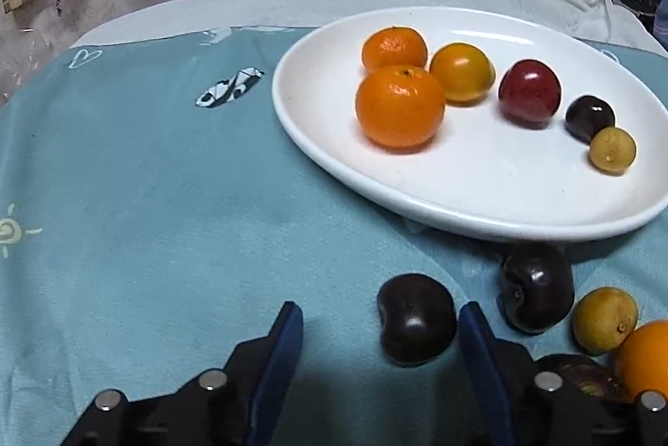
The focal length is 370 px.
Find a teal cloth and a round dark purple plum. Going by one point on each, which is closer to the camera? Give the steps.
Teal cloth: at (136, 205), depth: about 17.1 cm
Round dark purple plum: at (415, 325), depth: about 11.5 cm
Compare the depths: 11.5 < 17.1
Answer: round dark purple plum
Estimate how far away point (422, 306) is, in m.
0.12
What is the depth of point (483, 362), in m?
0.09
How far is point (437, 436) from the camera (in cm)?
10.6
